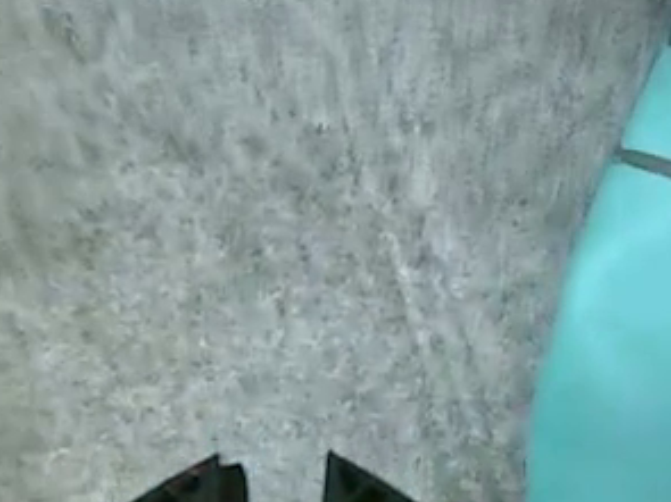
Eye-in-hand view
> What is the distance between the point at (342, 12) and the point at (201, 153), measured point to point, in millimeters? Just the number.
35
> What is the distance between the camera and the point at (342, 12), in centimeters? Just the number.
18.0
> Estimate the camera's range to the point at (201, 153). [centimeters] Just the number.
19.0
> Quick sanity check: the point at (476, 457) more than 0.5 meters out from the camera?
No
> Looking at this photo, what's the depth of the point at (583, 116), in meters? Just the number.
0.186
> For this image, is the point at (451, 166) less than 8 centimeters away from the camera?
No
